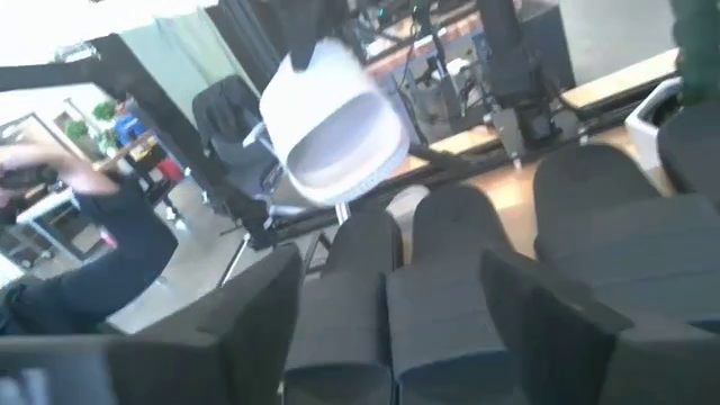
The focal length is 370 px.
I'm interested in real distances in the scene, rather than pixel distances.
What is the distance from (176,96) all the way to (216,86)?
1.574 ft

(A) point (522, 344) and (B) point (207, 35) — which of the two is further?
(B) point (207, 35)

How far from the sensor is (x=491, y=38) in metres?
0.543

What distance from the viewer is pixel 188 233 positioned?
363.1cm

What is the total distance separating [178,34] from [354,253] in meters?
3.169

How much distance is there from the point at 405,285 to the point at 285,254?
14.2 cm

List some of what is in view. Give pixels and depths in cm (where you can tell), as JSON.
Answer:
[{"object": "black slides", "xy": [450, 305], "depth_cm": 20.2}, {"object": "person", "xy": [122, 250]}, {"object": "pale slide", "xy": [334, 127], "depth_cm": 30.3}]

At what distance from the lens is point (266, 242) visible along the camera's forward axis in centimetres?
79.7

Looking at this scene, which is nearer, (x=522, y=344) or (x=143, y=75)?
(x=522, y=344)

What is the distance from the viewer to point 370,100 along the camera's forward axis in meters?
0.281

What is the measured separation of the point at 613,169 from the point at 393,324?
0.192 meters

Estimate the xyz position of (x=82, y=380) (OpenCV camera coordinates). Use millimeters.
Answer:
(-27, 18, 36)

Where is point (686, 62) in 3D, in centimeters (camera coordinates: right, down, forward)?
(28.4, -12.0, 31.4)

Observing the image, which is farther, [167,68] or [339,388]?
[167,68]

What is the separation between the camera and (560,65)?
7.230 feet

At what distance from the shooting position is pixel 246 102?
231.4 centimetres

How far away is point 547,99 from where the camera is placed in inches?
23.04

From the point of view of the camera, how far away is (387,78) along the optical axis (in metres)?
1.721
